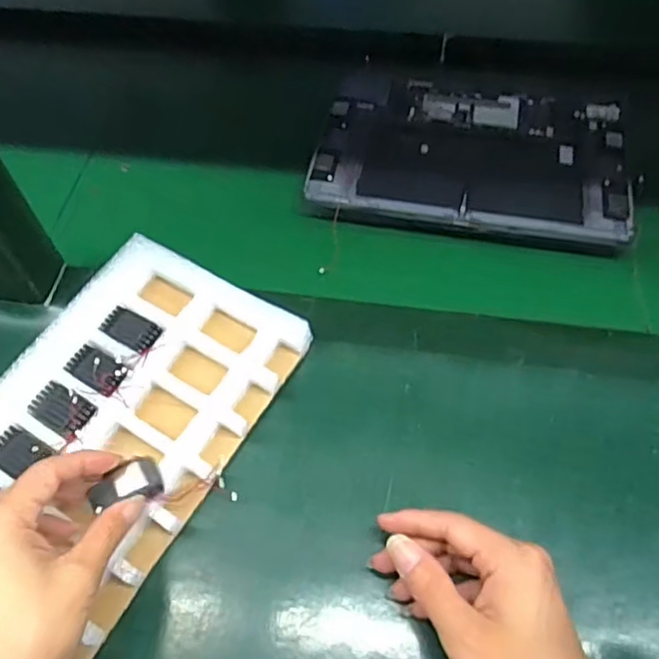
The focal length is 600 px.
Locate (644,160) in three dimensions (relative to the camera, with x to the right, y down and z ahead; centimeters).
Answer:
(46.9, -25.2, 89.7)

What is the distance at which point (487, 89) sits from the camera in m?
0.551

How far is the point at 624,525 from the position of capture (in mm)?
364

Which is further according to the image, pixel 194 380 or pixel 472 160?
pixel 472 160

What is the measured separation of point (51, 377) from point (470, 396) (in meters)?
0.281

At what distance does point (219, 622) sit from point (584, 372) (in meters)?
0.283

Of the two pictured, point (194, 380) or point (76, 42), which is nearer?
point (194, 380)

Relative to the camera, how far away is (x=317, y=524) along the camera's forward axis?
0.369 metres

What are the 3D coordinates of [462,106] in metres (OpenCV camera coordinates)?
(0.119, -0.199, 0.536)

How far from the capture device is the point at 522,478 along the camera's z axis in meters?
0.379

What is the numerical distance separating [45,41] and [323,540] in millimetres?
598

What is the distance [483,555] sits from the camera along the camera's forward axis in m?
0.295

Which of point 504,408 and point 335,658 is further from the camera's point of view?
point 504,408

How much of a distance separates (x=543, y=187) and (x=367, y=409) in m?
0.234

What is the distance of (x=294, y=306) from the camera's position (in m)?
0.447

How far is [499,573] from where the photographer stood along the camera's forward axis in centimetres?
28.8

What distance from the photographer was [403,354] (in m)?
0.423

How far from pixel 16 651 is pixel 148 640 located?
9.3cm

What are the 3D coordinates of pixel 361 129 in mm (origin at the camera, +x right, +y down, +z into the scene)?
(28, -174, 524)

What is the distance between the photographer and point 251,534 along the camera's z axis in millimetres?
366

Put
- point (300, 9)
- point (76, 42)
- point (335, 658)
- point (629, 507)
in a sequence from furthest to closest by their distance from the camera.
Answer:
1. point (300, 9)
2. point (76, 42)
3. point (629, 507)
4. point (335, 658)

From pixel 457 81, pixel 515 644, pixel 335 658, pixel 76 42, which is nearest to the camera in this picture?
pixel 515 644

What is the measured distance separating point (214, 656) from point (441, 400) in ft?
0.675
